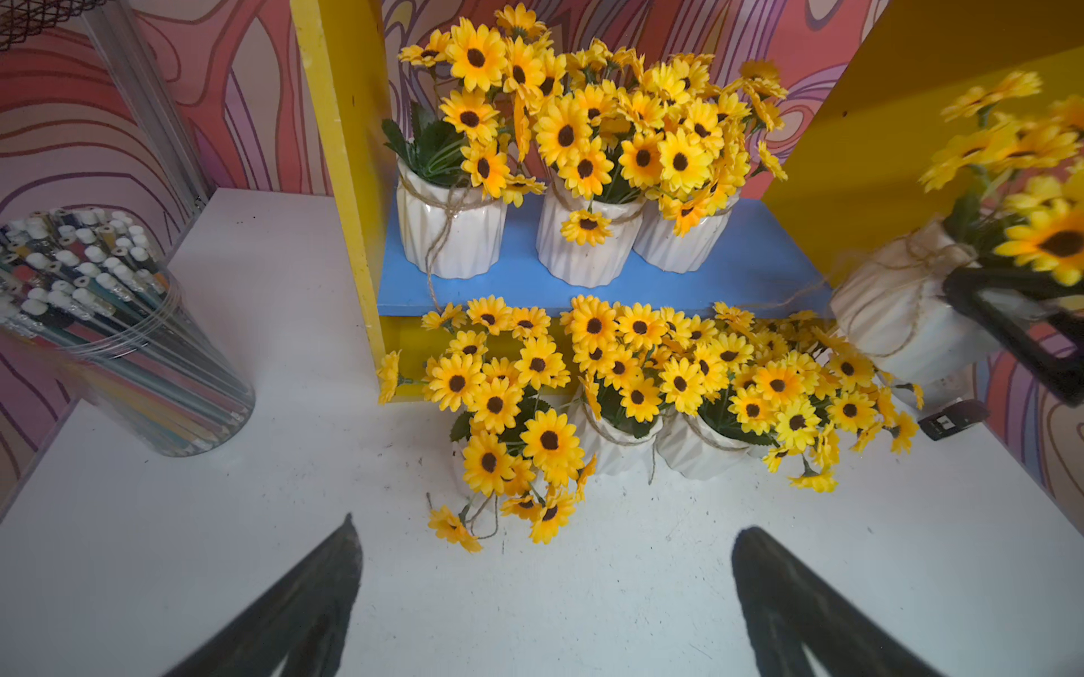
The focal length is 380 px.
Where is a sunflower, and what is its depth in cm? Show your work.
Pixel: (476, 50)
Edges: (446, 48), (505, 65)
Apparent size = √((505 − 446)² + (65 − 48)²) = 61 px
Real size ≈ 3.4 cm
Distance = focal length × real size ÷ apparent size = 380 × 3.4 ÷ 61 = 21.2 cm
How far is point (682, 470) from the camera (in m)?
0.41
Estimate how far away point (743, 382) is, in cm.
34.3
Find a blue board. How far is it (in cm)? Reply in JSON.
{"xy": [754, 271], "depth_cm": 42.4}
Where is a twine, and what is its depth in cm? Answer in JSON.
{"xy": [453, 207], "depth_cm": 27.9}
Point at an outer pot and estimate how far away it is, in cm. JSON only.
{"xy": [468, 255], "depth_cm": 31.3}
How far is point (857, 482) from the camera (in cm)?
44.7
